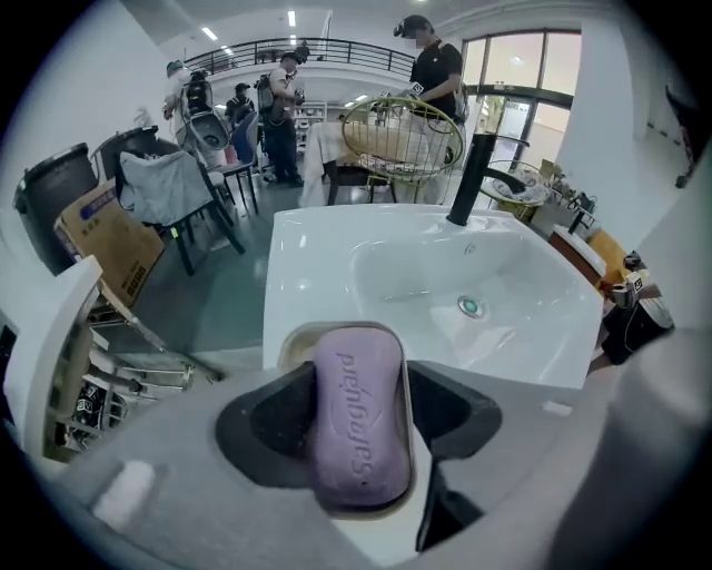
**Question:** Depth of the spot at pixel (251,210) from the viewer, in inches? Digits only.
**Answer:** 50.5

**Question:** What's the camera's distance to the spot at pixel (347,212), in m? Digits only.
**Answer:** 0.278

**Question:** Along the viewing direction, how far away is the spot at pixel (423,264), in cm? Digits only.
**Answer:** 28.4

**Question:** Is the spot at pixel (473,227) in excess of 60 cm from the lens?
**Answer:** No.

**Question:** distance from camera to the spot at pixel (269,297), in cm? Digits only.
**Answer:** 15.3

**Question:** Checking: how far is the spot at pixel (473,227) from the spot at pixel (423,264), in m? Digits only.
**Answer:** 0.153

